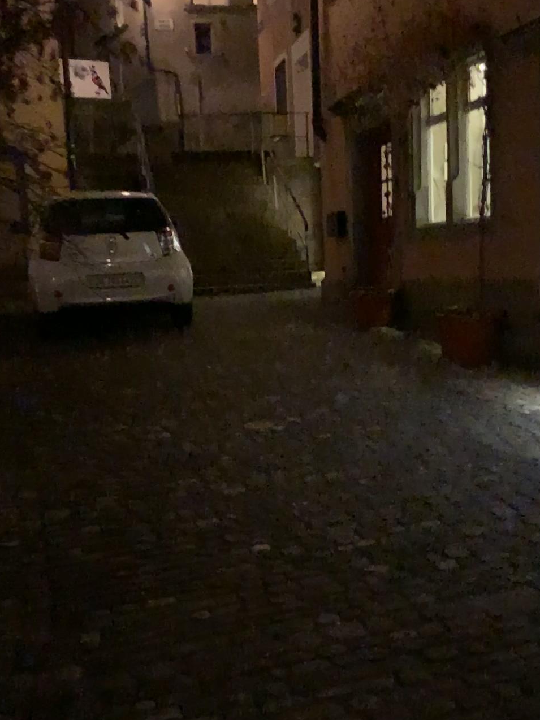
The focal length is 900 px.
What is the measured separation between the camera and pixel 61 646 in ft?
9.40

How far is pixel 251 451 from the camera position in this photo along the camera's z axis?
4812 millimetres

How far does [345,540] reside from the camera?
3.58 m

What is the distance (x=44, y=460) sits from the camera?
4.85 m

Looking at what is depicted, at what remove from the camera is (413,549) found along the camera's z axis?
3438mm

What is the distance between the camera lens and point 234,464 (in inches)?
182

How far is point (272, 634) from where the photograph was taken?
285cm

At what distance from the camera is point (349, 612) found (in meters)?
2.96

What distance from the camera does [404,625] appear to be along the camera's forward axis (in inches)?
112
